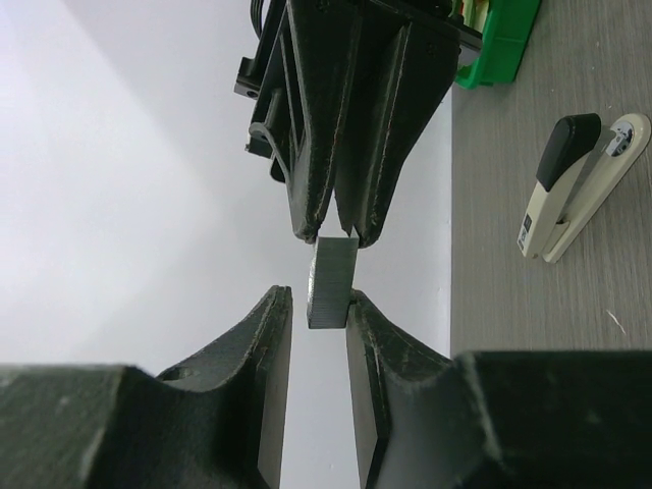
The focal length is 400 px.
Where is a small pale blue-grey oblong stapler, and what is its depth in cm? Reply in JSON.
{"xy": [571, 193], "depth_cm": 37.1}
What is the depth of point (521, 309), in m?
0.454
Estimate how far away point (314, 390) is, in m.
0.629
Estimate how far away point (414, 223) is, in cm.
70.3
